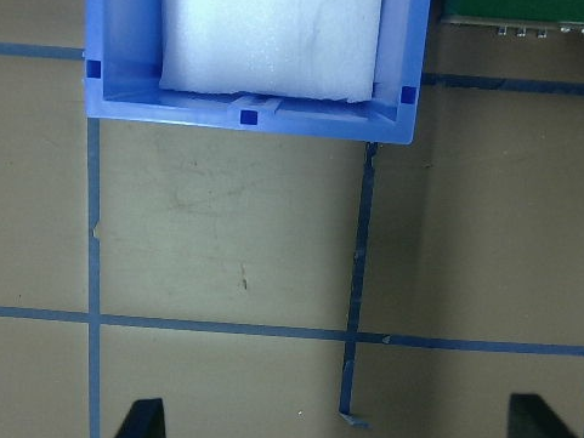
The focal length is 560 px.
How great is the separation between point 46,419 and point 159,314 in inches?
6.24

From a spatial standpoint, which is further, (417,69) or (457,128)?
(457,128)

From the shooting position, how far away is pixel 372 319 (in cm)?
51.4

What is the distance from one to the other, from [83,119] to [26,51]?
0.228 feet

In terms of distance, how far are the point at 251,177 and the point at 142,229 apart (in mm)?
107

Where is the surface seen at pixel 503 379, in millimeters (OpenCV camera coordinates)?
(198, 150, 530)

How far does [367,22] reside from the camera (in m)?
0.426

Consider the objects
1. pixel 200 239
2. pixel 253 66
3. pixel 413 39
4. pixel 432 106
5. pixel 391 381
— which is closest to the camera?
pixel 413 39

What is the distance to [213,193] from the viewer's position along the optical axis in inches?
19.07

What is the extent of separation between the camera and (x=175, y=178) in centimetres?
48.1

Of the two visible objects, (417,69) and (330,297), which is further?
(330,297)

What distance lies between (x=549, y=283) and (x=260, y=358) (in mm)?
271

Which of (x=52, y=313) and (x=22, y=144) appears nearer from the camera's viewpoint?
(x=22, y=144)

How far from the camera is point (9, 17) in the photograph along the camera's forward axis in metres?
0.448

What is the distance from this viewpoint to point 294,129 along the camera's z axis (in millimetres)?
331

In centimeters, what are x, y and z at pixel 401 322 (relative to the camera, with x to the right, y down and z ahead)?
(10.0, 9.4, 51.5)

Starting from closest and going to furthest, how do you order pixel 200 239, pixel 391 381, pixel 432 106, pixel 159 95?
pixel 159 95, pixel 432 106, pixel 200 239, pixel 391 381

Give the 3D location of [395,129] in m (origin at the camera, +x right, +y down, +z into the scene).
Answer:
(0.062, -0.054, 0.335)

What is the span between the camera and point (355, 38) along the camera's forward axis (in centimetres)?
42.9

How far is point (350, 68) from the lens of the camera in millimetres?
435

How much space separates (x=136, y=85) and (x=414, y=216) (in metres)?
0.254

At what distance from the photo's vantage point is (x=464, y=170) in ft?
1.570

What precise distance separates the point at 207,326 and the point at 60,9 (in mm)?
297
